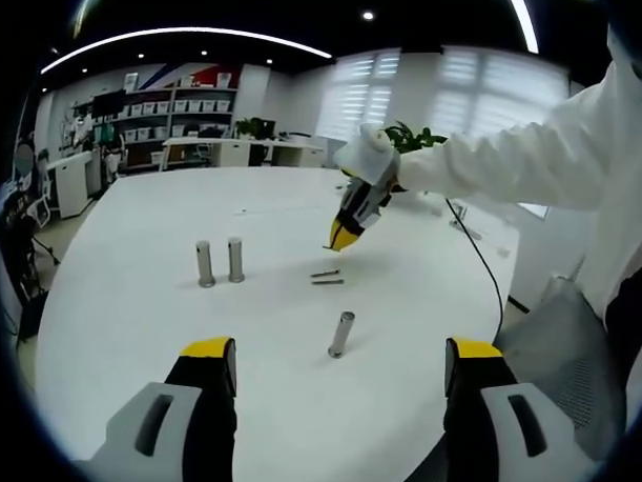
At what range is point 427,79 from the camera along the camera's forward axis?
2.074 m

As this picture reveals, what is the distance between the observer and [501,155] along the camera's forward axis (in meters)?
0.214

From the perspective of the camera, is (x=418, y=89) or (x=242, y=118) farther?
(x=242, y=118)

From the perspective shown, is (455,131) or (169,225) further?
(455,131)

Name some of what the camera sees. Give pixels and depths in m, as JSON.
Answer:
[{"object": "lone metal pin", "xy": [342, 335], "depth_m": 0.214}]

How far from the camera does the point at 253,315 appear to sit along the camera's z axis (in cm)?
26.2

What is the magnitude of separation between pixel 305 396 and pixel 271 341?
0.076 meters

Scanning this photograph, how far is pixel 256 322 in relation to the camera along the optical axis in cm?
25.3

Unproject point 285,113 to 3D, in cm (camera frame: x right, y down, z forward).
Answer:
(-93.4, -316.8, 484.5)

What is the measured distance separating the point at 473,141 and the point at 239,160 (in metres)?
2.868

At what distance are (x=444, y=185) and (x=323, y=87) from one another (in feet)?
14.953

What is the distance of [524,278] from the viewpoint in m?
1.523

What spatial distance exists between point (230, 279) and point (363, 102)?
3.605m

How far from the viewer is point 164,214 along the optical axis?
45.1 centimetres

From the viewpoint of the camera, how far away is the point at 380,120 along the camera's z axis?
2.800m

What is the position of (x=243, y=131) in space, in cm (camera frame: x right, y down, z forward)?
(-120.5, -166.2, 294.9)

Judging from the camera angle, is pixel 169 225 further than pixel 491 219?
No

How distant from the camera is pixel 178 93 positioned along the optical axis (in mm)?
3286
